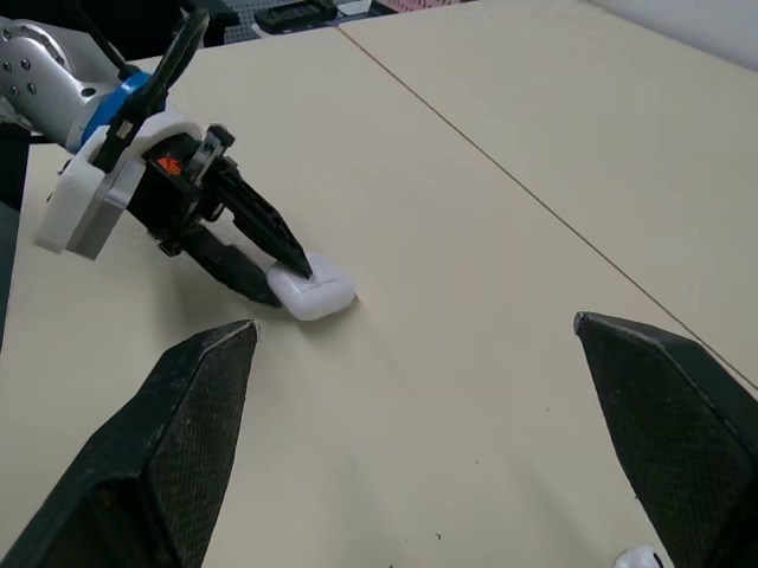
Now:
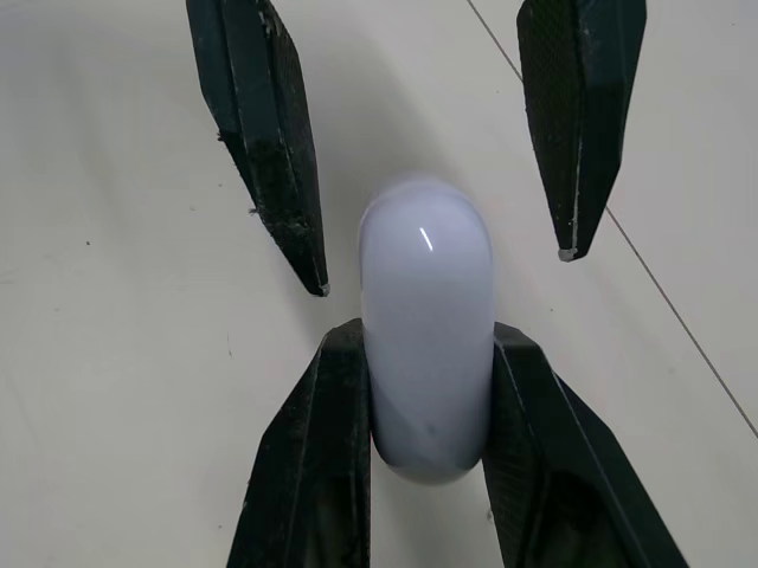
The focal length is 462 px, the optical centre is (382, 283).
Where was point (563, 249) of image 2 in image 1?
moved
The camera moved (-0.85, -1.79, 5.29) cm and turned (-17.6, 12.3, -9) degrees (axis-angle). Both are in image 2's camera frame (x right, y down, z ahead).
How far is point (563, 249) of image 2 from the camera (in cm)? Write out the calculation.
Match in image 1: it moved, so can't triangulate
Depth ≈ 8.4 cm
